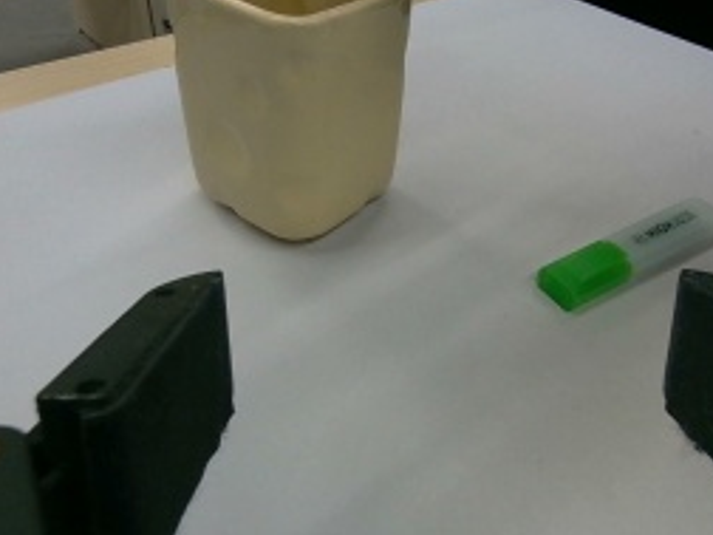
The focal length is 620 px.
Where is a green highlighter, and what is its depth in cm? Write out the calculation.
Location: (677, 230)
Opposite edges: (622, 231), (643, 275)
Span in pixels = √((643 - 622)² + (275 - 231)²) = 49 px
Real span ≈ 2.4 cm
Distance = focal length · real span / span in pixels = 620 · 2.4 / 49 = 30.4 cm
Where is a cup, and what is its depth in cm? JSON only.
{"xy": [290, 43], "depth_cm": 23.8}
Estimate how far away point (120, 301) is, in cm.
26.8
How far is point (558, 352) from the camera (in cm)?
26.8
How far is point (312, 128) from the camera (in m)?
0.263
